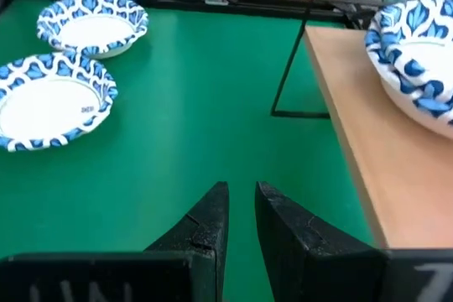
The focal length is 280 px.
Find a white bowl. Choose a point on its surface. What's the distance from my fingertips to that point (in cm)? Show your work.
Where the fingertips would meet: pixel (249, 198), depth ≈ 10.9 cm
White bowl: pixel (95, 28), depth ≈ 57.8 cm
Forward = object depth − fingertip depth = 57.8 − 10.9 = 46.9 cm
Right of the fingertips ≈ -28.3 cm
Down from the fingertips ≈ -28.1 cm
Distance = √(forward² + right² + down²) = √(46.9² + (-28.3)² + (-28.1)²) = 61.6 cm
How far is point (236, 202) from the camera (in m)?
0.348
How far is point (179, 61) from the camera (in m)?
0.521
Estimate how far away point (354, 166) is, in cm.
21.2
